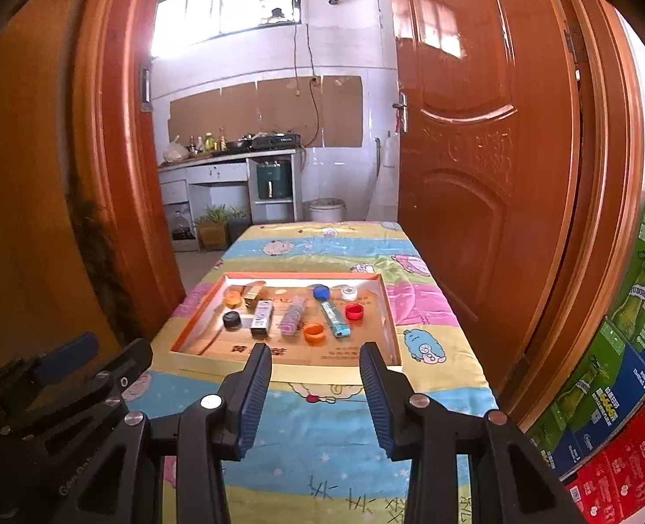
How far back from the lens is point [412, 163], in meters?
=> Around 1.049 meters.
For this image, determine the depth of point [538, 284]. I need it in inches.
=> Around 19.3 inches.
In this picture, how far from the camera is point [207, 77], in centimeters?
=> Around 189.3 centimeters.
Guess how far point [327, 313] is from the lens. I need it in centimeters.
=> Around 41.5 centimeters.
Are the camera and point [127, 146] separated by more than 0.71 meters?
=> No.
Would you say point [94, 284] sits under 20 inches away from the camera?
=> Yes.
